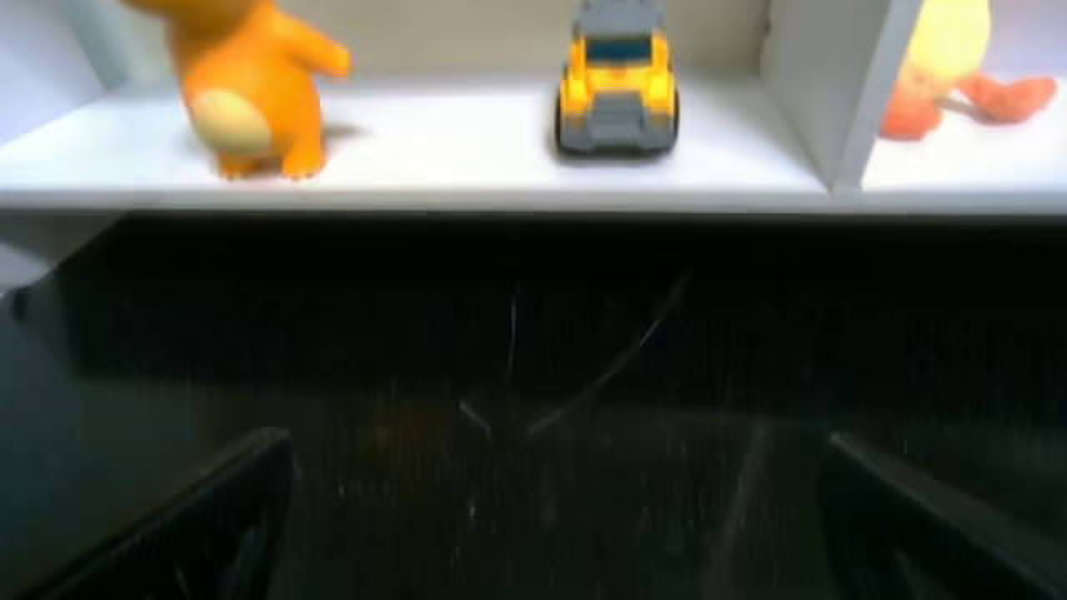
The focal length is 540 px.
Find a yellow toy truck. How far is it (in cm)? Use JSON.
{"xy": [617, 105], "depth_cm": 27.4}
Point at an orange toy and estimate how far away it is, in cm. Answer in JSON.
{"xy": [250, 55], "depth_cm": 26.8}
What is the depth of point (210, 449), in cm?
27.2
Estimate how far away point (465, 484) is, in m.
0.25
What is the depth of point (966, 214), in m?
0.26
